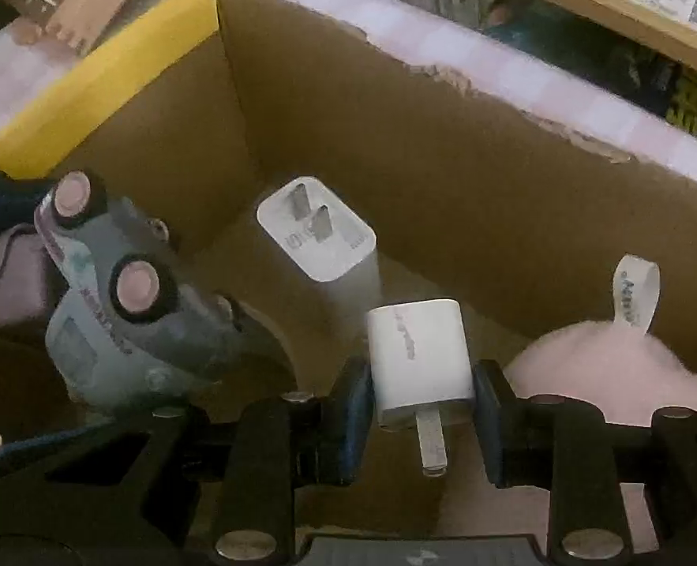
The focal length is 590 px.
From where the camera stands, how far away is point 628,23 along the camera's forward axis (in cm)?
27.1

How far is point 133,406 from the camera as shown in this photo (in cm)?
11.9

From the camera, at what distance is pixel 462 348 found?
0.136m

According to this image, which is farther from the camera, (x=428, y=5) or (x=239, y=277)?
(x=428, y=5)

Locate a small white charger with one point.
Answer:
[413,360]

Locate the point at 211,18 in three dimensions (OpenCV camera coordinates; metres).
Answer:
(-0.051, -0.093, 0.192)

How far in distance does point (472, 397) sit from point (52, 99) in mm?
148

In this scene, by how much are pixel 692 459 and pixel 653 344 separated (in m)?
0.083

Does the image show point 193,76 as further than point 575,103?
No

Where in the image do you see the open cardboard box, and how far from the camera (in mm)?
[518, 182], 157 mm

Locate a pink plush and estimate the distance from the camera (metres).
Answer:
(612, 368), 0.141 metres

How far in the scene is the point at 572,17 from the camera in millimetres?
373

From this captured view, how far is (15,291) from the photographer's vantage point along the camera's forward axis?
128 millimetres

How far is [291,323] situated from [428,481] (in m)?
0.085

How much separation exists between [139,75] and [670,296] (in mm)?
180

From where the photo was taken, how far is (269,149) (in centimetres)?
24.4

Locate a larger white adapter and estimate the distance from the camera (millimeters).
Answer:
[320, 234], 201 millimeters

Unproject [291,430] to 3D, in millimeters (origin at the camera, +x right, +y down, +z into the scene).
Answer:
(-9, 23, 91)

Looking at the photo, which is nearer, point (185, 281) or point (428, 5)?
point (185, 281)

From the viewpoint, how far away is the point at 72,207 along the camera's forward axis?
0.120 m

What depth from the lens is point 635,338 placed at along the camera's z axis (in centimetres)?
14.4
